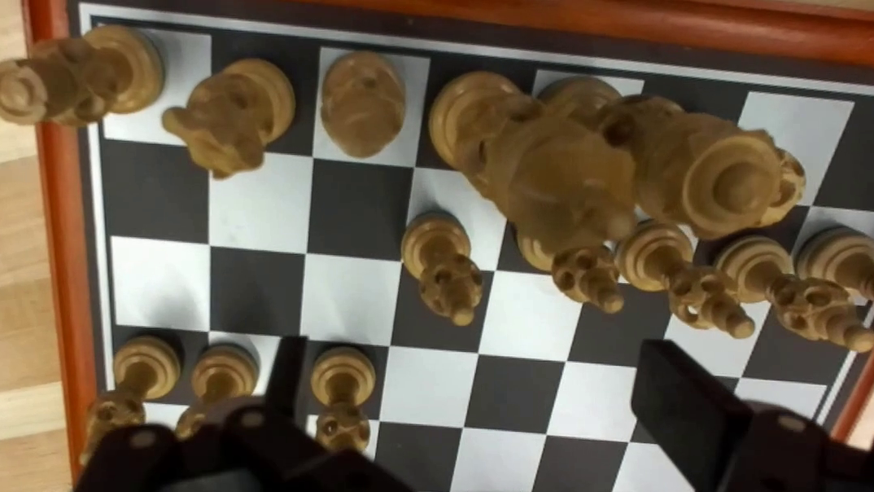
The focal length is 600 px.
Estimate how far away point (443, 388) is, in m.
0.274
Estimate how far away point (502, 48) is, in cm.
21.5
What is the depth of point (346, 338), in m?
0.263
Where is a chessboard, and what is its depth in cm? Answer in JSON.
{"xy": [246, 259], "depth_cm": 24.9}
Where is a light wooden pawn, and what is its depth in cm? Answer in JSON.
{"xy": [814, 308], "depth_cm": 20.1}
